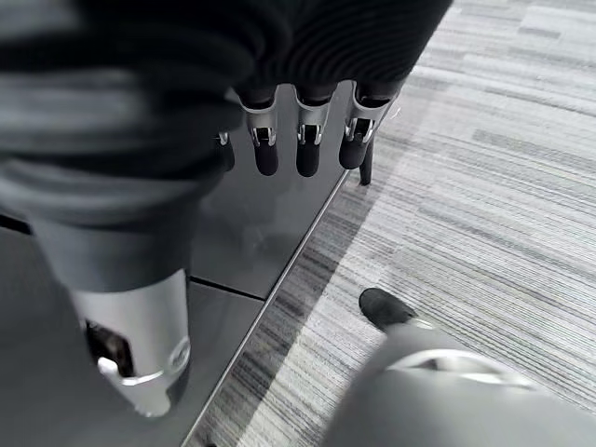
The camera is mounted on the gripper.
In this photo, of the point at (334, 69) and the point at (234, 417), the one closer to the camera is the point at (334, 69).
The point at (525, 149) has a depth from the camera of 597 millimeters.
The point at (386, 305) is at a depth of 541 millimeters.
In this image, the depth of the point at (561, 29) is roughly 664 millimeters.
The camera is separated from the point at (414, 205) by 630 millimeters.
